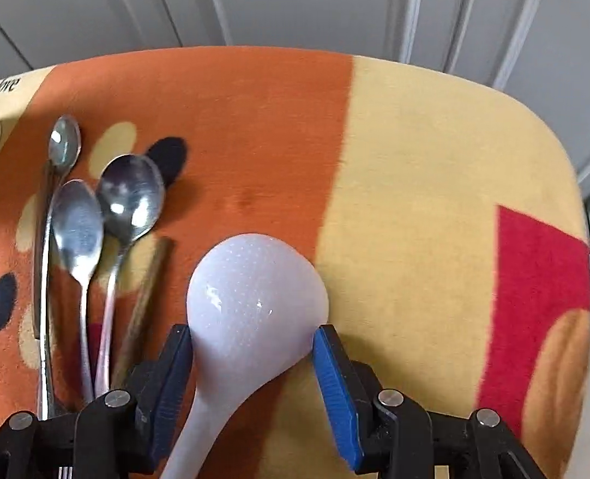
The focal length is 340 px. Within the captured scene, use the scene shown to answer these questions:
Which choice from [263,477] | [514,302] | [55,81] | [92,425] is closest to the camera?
[92,425]

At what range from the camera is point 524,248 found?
138 mm

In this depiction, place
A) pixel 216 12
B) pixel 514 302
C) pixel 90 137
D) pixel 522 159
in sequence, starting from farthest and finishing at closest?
pixel 216 12 > pixel 90 137 > pixel 522 159 > pixel 514 302

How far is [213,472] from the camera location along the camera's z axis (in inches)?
4.24

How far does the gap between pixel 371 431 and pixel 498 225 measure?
0.398 feet

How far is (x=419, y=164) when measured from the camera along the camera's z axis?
15.7cm

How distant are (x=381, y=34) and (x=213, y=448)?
1.688ft

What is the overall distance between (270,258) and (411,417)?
71 millimetres

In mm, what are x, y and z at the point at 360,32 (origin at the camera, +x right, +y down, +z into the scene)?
(106, -303, 422)

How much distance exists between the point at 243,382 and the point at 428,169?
0.421 feet

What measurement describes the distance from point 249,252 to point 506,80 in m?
0.530

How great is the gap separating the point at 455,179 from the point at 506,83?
43.1 centimetres

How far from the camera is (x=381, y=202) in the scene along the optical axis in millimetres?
150

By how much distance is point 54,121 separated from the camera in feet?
0.625

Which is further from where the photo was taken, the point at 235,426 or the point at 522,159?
the point at 522,159

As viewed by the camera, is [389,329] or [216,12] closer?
[389,329]

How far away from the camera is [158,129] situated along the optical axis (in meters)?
0.175

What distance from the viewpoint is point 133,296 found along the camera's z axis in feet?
0.452

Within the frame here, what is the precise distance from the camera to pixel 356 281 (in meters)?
0.137

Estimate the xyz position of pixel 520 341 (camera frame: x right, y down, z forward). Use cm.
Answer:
(10.4, 4.4, 12.2)

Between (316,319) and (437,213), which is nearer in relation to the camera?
(316,319)

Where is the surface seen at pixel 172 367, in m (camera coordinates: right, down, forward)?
(-0.034, 0.037, 0.086)

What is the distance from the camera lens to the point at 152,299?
0.448 ft
